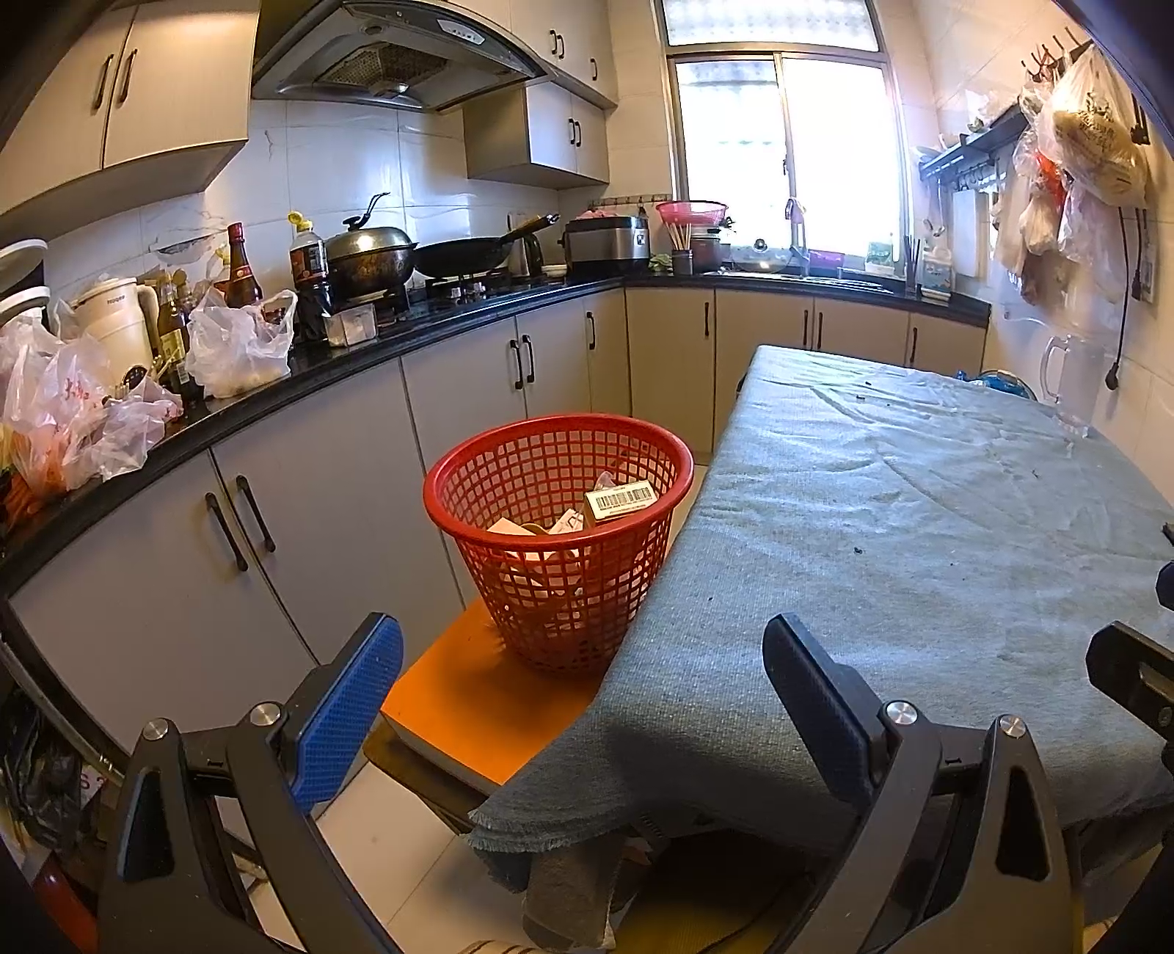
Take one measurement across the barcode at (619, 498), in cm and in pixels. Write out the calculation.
Real span ≈ 3.7 cm
Opposite edges: (599, 503), (652, 491)
Span in pixels = √((652 - 599)² + (503 - 491)²) = 54 px
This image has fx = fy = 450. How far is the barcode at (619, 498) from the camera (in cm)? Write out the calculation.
Depth = focal length · real span / span in pixels = 450 · 3.7 / 54 = 30.8 cm
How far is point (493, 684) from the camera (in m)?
0.376
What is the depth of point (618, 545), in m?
0.287
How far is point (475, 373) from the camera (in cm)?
95.6
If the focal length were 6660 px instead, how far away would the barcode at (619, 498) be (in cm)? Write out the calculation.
Depth = focal length · real span / span in pixels = 6660 · 3.7 / 54 = 456.3 cm
